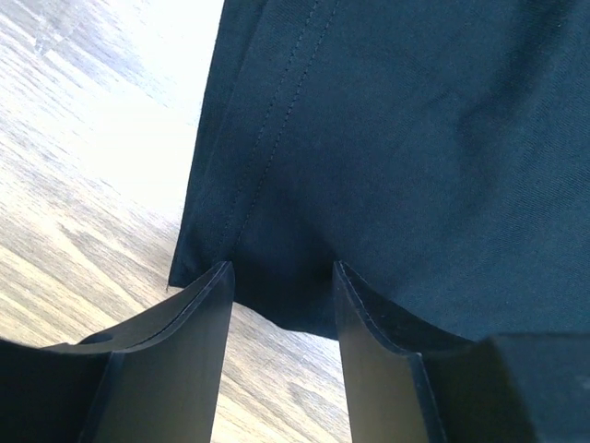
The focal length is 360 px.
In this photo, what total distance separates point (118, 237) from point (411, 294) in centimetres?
12.6

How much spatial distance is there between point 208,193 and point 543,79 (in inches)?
5.07

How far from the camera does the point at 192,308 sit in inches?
3.77

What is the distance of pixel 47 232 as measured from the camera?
14.8cm

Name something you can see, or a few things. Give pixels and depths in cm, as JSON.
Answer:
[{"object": "black t-shirt", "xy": [415, 137], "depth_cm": 13.5}]

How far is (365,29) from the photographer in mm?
123

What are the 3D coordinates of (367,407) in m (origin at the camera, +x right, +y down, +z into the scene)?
(0.015, 0.040, 0.079)

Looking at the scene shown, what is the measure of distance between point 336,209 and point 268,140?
3.7 cm

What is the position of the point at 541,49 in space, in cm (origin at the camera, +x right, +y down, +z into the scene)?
(8.4, -6.1, 12.3)

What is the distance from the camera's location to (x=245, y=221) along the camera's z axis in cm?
14.5

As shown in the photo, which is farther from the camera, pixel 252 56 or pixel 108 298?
pixel 108 298

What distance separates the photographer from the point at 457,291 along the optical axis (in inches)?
6.04

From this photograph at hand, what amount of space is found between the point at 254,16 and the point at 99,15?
0.054 meters

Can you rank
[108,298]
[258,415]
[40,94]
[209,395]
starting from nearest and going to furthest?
1. [209,395]
2. [40,94]
3. [108,298]
4. [258,415]

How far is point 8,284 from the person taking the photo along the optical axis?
15.5 cm

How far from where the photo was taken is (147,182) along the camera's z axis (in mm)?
142

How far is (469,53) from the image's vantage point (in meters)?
0.126

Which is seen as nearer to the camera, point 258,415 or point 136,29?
point 136,29
